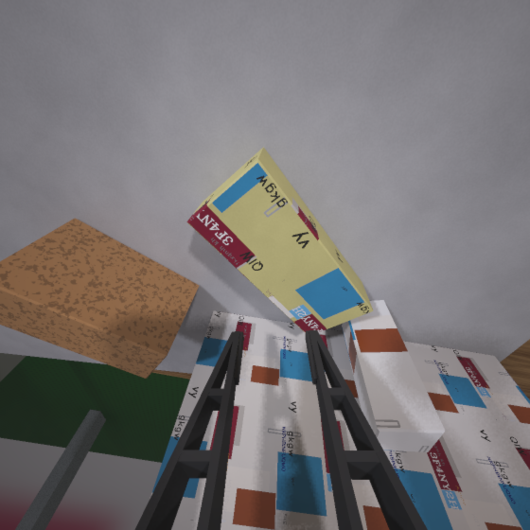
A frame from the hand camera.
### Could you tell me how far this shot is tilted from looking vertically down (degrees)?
37

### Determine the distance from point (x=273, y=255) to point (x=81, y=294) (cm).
10

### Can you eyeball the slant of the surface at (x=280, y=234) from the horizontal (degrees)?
0

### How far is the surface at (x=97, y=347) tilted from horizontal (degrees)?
0

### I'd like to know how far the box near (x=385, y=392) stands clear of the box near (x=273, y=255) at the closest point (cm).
1

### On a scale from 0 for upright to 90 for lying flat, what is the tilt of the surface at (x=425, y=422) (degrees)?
0

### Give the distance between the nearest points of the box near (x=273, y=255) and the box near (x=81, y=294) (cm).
5

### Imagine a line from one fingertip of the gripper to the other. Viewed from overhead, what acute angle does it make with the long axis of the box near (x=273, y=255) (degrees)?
53

